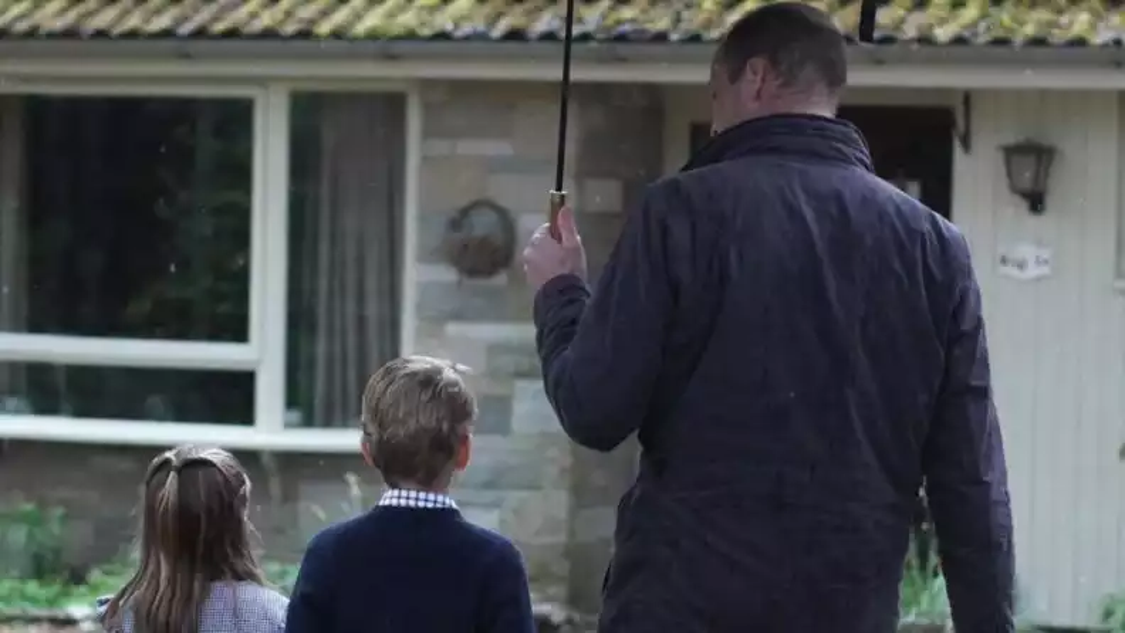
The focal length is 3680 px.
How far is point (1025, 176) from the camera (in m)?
14.88
